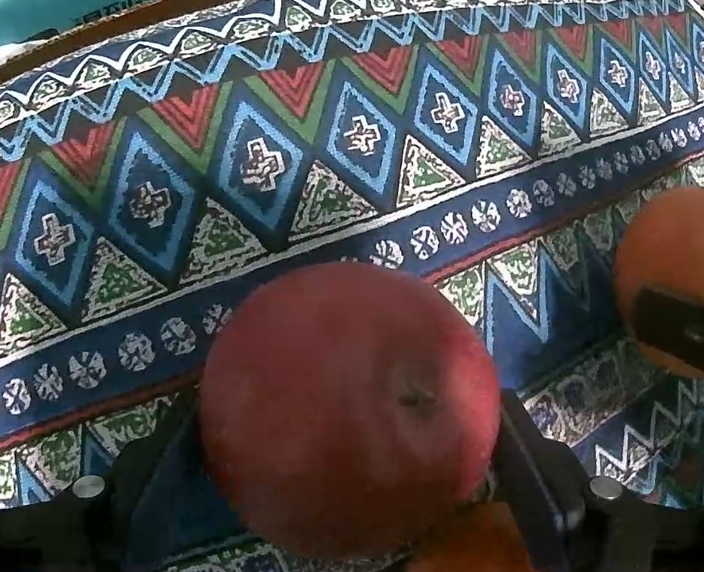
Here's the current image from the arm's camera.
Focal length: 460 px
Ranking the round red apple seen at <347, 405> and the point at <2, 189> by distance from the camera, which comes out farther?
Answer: the point at <2, 189>
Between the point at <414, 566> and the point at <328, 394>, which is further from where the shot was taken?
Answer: the point at <414, 566>
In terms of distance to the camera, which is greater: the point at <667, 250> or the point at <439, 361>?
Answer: the point at <667, 250>
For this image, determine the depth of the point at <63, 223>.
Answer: 12.0 centimeters
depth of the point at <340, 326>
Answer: 8.7 centimeters
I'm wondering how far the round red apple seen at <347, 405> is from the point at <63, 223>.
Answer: 10.4 centimeters
